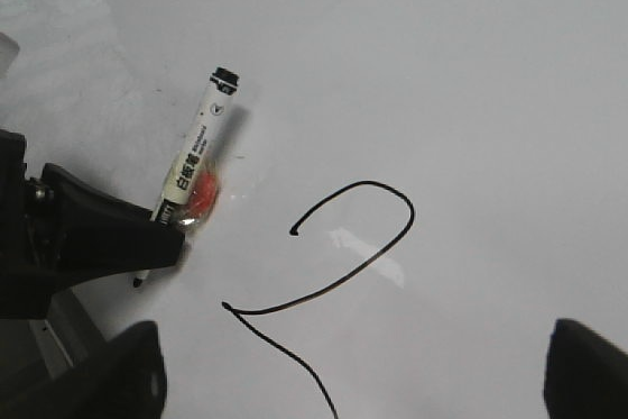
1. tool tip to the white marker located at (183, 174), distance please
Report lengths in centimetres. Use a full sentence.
The straight-line distance between the gripper tips and the white marker located at (183, 174) is 22.7 centimetres.
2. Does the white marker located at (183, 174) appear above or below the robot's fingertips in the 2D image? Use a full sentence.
The white marker located at (183, 174) appears above the robot's fingertips in the 2D image.
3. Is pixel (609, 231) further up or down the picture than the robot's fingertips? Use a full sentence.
In the picture, pixel (609, 231) appears further up.
